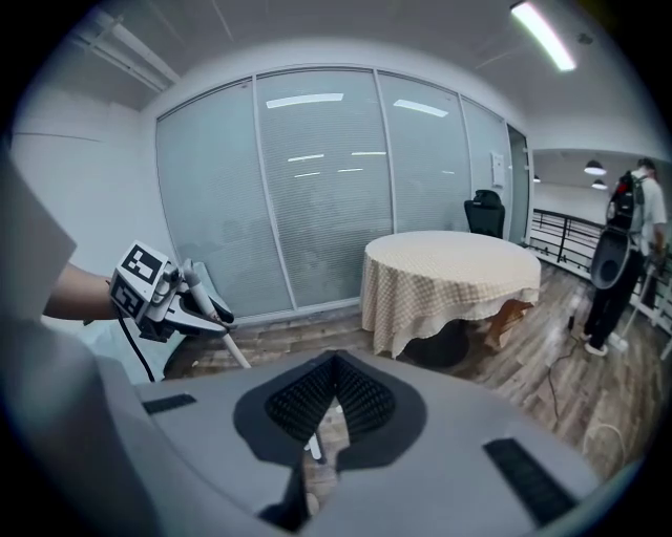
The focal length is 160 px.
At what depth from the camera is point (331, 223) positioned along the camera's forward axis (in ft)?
4.441

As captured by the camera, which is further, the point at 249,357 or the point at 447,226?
the point at 447,226

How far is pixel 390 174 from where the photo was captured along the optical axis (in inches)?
49.88

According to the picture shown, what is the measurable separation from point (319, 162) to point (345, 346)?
1.507 metres

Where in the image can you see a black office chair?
[486, 214]

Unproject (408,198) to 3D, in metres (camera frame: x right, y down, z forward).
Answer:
(0.682, -0.704, 1.378)

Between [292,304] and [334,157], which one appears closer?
[334,157]

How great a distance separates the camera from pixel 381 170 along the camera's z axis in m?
1.242

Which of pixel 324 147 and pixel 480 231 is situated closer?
pixel 324 147

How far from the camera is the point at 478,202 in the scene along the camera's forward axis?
1.121 meters

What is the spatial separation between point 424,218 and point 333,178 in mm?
999

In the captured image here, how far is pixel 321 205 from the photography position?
1281 millimetres

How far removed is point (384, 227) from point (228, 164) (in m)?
1.497

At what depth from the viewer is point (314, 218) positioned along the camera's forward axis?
1.312 metres

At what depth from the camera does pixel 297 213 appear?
1.273 m

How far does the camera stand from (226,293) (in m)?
1.406

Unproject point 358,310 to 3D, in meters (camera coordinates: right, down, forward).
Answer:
(0.207, 0.406, 1.587)

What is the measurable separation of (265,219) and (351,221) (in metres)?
0.750
